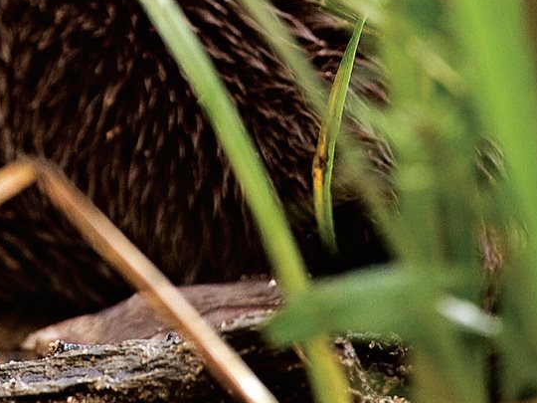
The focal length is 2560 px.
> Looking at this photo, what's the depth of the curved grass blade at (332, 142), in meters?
0.824 meters
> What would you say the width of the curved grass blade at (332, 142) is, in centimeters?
0.6 centimeters
